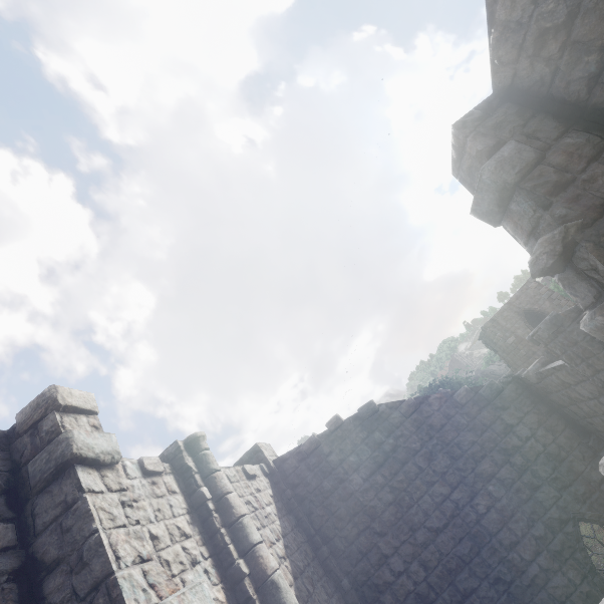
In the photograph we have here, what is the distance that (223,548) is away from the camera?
676 cm

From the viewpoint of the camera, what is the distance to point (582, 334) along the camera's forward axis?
6.50m

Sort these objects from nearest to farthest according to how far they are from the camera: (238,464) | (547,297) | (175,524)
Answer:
(175,524), (238,464), (547,297)

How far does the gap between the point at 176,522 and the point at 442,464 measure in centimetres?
827

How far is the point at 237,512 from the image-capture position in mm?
7418

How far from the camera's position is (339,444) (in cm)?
1179

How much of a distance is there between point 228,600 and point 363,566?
5794 mm

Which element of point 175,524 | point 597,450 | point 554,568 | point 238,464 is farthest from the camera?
point 238,464

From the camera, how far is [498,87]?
452 centimetres

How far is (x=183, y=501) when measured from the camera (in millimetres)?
7138

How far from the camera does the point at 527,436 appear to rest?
33.6 ft

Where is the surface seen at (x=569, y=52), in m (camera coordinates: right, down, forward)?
(3.10, -2.89, 3.63)

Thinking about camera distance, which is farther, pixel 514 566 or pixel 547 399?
pixel 547 399

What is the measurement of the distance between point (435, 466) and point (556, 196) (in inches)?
382

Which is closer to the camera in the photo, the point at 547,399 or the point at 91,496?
the point at 91,496

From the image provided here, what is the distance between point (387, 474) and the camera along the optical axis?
35.9 ft

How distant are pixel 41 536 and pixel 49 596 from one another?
62 centimetres

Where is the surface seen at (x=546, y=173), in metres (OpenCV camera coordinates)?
(2.96, -1.56, 3.83)

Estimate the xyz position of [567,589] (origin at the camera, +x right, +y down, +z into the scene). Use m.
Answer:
(7.06, 7.63, 8.58)

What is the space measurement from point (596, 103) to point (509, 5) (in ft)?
5.17

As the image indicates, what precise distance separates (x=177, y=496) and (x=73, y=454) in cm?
379

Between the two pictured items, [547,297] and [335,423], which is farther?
[547,297]

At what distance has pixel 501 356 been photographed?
3022 centimetres
